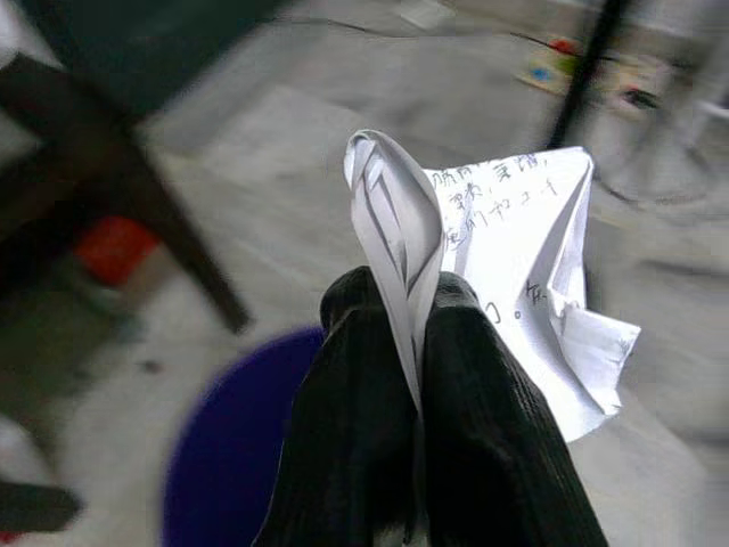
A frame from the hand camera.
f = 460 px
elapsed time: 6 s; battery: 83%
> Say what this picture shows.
A dark gripper holds a crumpled sheet of white paper with handwriting on it, above a blurry pale floor.
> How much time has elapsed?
The elapsed time is 6 s.
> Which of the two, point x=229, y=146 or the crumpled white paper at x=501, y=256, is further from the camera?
point x=229, y=146
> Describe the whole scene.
The view looks down past two dark gripper fingers pinching a creased white sheet with dark handwriting. Below them are a deep blue rounded object and a pale grey floor, with dark furniture-like legs and a red object on the left. Cables and some small colourful items lie in the blurry background at the upper right.
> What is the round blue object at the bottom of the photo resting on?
It appears to be resting on the pale floor.
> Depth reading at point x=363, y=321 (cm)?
approximately 6.5 cm
